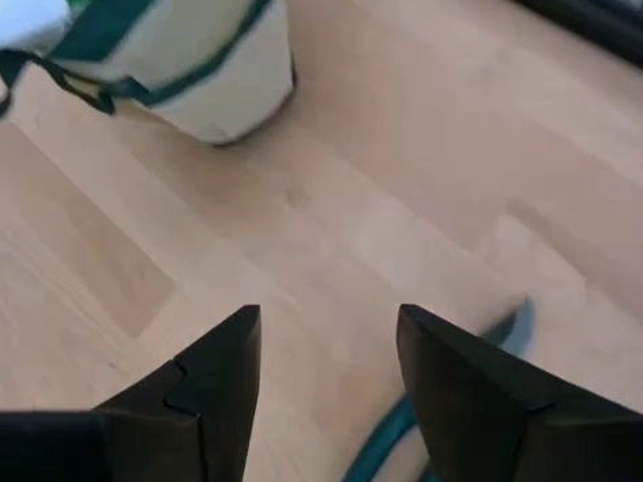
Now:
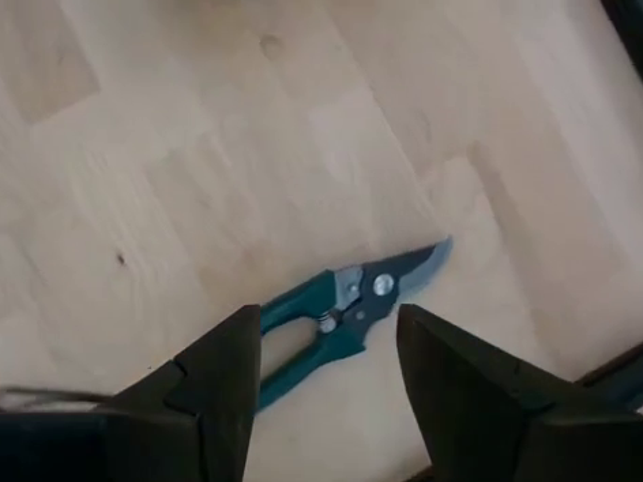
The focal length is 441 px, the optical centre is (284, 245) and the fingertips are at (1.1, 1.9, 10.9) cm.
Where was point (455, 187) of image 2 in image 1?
[509, 246]
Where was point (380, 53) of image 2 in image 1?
[397, 169]
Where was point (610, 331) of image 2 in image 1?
out of view
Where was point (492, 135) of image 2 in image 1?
[525, 188]
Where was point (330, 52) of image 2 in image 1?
[349, 184]
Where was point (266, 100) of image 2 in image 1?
[309, 244]
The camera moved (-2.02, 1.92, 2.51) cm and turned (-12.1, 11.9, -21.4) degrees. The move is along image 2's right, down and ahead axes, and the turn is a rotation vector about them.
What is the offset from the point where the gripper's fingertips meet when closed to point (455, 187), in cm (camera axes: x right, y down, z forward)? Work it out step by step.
Same point in image 1: (509, 246)
Lens distortion: small
Without the rotation = (509, 246) rotated by (12.1, -11.9, 21.4) degrees = (408, 218)
Disparity in x = 408 - 455 = -47 px
Pixels from centre = 408 - 284 = 124 px
Depth = (focal length · move right - pixels from centre · move ahead) / disparity = (441 · (-2.02) - 124 · 2.51) / (-47) = (-890.82 - 311.24) / (-47) = -1202.06 / (-47) = 25.6 cm
Right of the camera = (x - centre x) · depth / focal length = (455 - 284) · 25.6 / 441 = 9.9 cm
Down from the camera = (y - centre y) · depth / focal length = (187 - 245) · 25.6 / 441 = -3.4 cm
Offset = (right, down, depth) - fingertips = (9.9, -3.4, 25.6) - (1.1, 1.9, 10.9) = (8.8, -5.3, 14.7) cm
Between the fingers? no
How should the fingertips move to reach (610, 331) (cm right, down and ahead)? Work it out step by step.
Same point in image 1: out of view, so can't triangulate
Depth by eye ≈ 26.1 cm
Right of the camera ≈ 19.6 cm
Down from the camera ≈ 5.2 cm
Offset = (right, down, depth) - fingertips = (19.6, 5.2, 26.1) - (1.1, 1.9, 10.9) = (18.5, 3.3, 15.2) cm
Between the fingers? no
